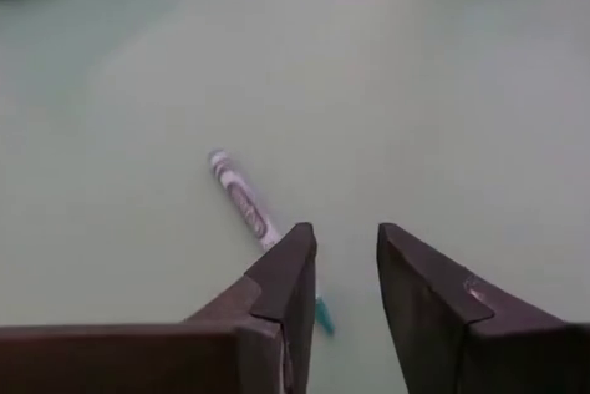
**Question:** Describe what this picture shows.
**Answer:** Two dark gripper jaws reach over a pale, plain surface where a white marker with a teal tip lies at a slant.

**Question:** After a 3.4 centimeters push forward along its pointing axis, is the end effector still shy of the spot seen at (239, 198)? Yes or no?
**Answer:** Yes

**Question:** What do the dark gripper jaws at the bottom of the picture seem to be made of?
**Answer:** Dark plastic or metal

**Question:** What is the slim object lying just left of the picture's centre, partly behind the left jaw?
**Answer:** A marker

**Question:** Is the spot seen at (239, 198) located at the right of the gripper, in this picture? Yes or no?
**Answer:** No

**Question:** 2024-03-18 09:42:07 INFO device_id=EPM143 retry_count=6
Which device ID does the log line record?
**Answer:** The log line records the device ID EPM143.

